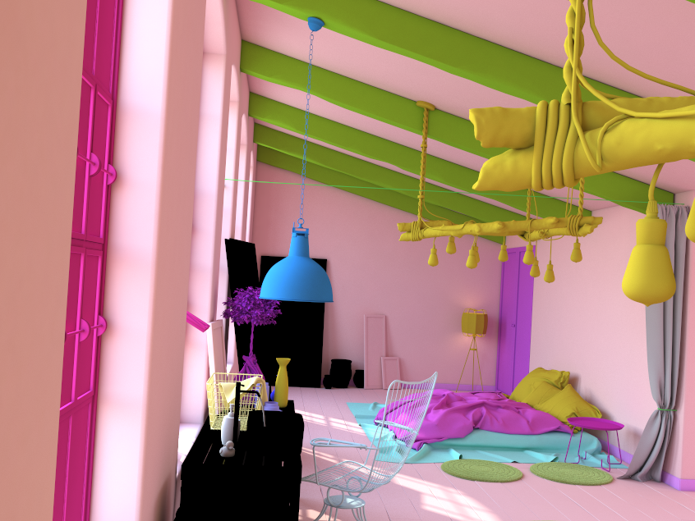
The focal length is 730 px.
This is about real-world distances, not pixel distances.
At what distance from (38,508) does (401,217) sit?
38.0 ft

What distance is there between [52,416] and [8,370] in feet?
1.07

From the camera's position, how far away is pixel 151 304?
9.64 ft

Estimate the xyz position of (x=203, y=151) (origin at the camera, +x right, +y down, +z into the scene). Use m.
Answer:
(-1.09, -0.83, 5.54)

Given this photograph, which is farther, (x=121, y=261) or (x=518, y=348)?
(x=518, y=348)

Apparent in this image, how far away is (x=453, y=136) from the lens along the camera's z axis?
7251mm

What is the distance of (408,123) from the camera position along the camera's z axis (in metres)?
7.21

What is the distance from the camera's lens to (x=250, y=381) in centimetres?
485

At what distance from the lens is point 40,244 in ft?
4.89

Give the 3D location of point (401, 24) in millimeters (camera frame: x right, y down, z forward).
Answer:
(381, -1674, 5163)

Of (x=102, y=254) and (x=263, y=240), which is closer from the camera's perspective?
(x=102, y=254)

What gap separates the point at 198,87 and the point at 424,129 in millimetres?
3618

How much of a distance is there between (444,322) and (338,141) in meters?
4.99

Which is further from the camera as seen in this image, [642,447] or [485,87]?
[642,447]

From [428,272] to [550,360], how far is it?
122 inches

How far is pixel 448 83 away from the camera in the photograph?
21.0 ft

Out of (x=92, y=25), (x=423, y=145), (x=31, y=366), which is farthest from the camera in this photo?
(x=423, y=145)

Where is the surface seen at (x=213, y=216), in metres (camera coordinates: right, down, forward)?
(-1.02, -0.34, 5.53)

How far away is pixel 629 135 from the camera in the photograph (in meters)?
1.43

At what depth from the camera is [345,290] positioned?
12833 mm

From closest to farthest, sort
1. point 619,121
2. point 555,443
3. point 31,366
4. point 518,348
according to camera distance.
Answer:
1. point 31,366
2. point 619,121
3. point 555,443
4. point 518,348

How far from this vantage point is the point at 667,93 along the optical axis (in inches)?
202

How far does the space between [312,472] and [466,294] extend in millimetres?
6715
